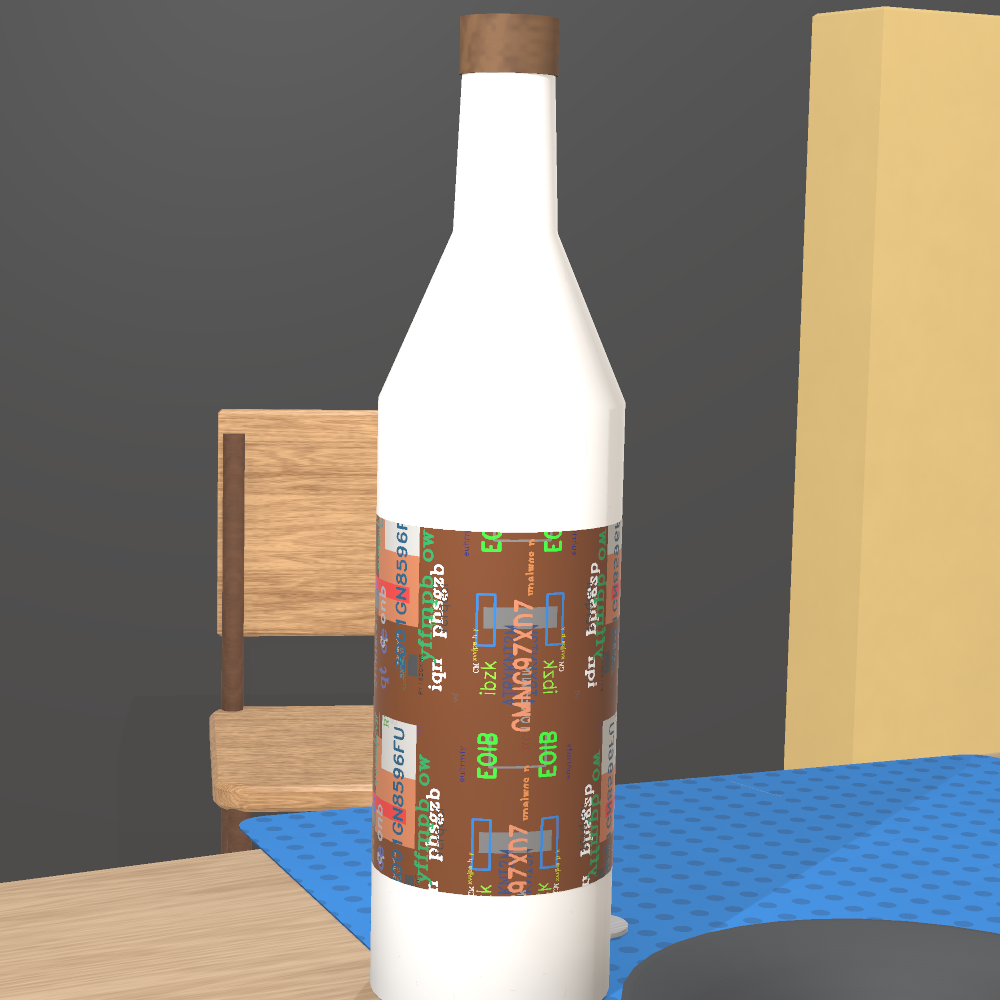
* **point (406,309) depth value:** 9.9 feet
* **point (644,418) or point (464,929) in front:** point (464,929)
* **the bottle near (497,579) vs point (629,579) farther:** point (629,579)
